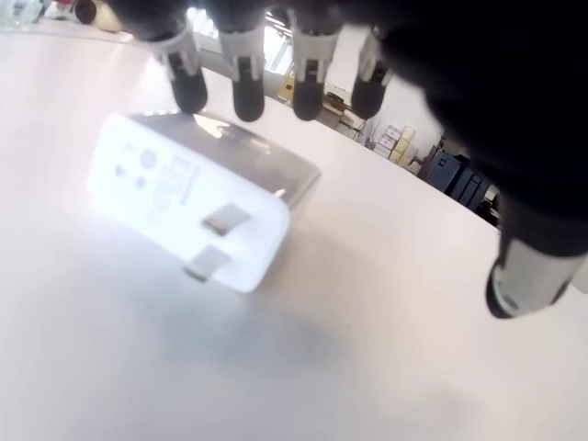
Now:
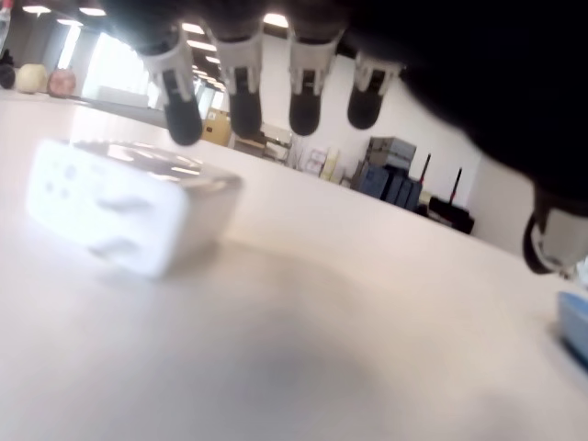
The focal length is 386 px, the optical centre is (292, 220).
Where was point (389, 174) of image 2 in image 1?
[460, 164]
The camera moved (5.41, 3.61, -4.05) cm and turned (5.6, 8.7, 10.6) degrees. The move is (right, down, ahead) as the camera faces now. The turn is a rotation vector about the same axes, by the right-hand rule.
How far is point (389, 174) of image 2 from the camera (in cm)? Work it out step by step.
Same point in image 1: (460, 164)
Lens distortion: too large to triangulate
Estimated depth ≈ 503.5 cm
